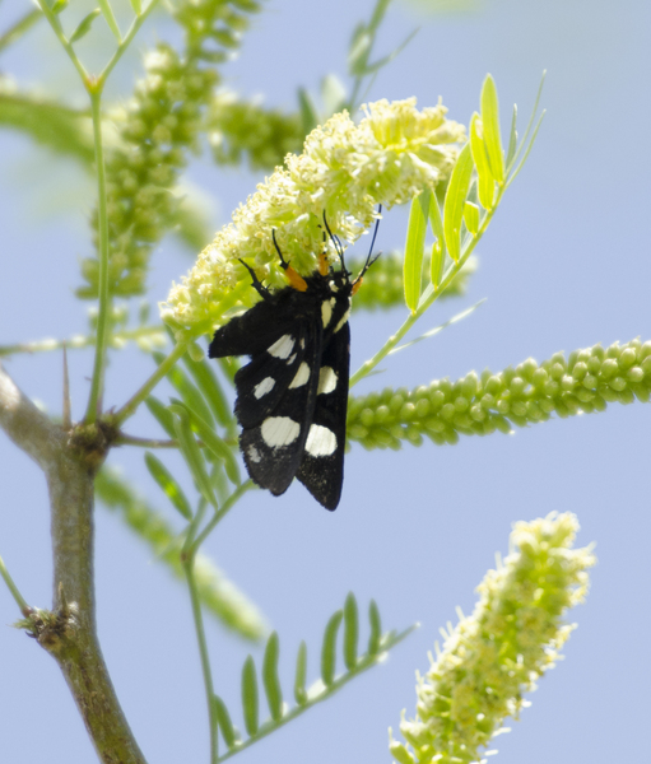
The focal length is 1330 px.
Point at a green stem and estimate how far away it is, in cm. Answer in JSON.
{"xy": [103, 264], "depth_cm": 11.8}
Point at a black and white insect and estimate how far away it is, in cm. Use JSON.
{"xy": [296, 378], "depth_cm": 12.9}
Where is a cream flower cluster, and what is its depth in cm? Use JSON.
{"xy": [314, 195], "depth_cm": 11.1}
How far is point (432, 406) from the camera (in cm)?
11.9
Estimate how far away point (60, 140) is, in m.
0.170
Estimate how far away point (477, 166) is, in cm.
11.2
